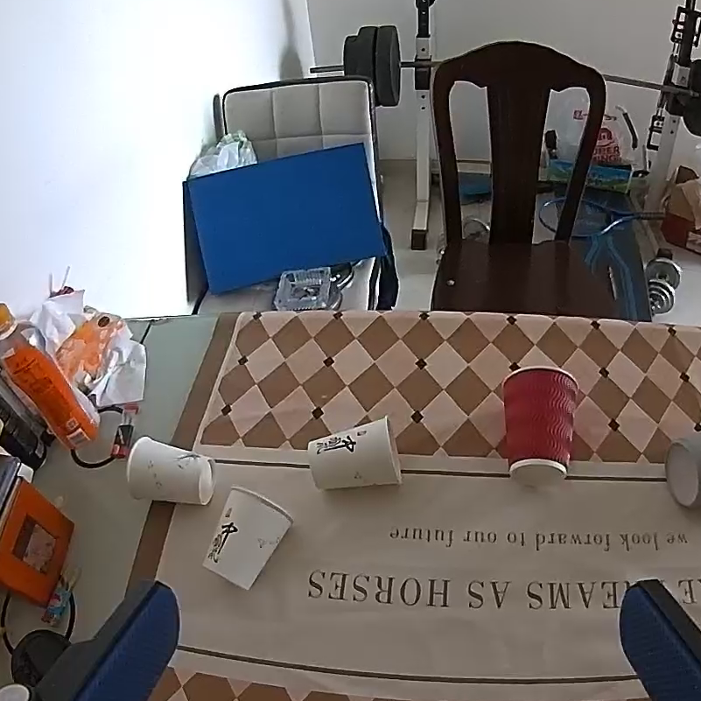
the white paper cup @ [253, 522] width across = 6.0 centimeters
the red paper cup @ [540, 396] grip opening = 7.4 centimeters
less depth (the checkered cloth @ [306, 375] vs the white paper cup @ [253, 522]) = The white paper cup
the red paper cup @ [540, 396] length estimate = 12.6 centimeters
